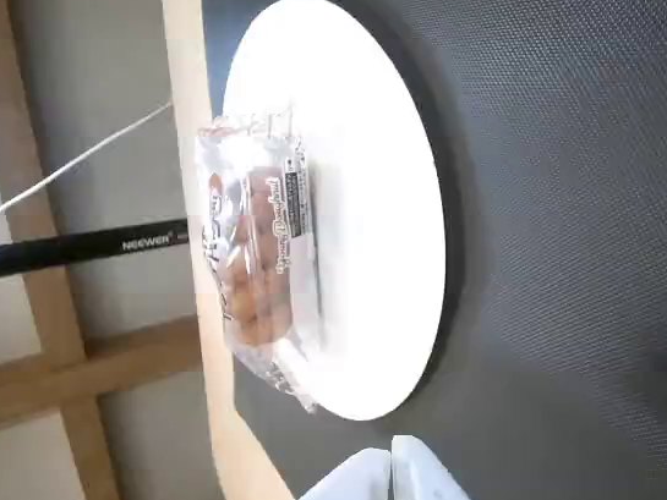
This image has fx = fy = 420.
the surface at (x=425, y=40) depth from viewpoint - 13.3 centimetres.
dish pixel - (x=386, y=218)
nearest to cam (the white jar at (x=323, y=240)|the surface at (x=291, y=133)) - Not in view.
